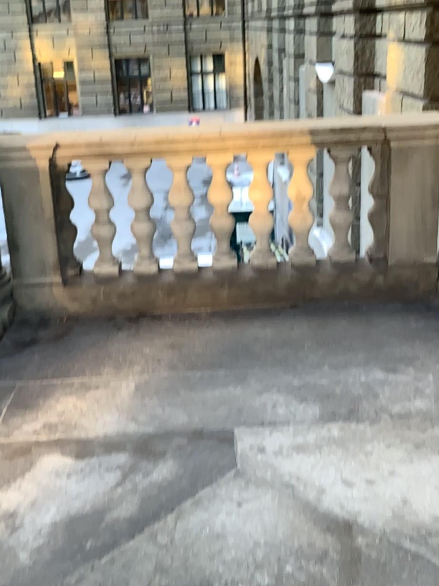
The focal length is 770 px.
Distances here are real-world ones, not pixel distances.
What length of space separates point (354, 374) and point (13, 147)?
2134 mm

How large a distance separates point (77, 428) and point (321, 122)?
2.07 meters

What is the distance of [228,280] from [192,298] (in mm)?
225

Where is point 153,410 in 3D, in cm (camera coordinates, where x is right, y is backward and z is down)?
(-28, -327, 49)

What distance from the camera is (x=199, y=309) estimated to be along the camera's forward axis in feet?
14.1

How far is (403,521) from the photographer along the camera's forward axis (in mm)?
2491

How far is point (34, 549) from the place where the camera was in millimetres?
2432

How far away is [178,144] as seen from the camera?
4.14m

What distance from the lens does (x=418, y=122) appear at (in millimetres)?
4012

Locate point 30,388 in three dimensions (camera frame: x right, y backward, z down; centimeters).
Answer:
(-86, -350, 43)

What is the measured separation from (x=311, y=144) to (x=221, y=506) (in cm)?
217

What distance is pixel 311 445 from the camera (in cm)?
294

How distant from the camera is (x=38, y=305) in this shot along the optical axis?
4.32 metres

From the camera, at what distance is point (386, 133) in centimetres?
399

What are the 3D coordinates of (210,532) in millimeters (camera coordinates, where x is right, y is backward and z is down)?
(-29, -2493, 763)

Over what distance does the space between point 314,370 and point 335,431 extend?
57 centimetres

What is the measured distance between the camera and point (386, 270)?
430cm
